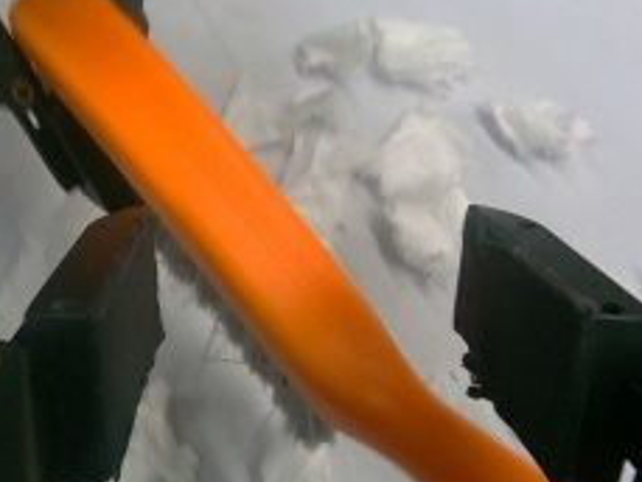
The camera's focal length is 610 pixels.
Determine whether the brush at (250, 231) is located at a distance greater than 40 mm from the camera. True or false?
True

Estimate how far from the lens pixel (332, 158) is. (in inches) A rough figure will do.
11 in

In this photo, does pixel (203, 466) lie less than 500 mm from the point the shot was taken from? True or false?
True

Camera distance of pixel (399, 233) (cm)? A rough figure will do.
26 cm

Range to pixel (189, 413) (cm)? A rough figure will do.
21 cm

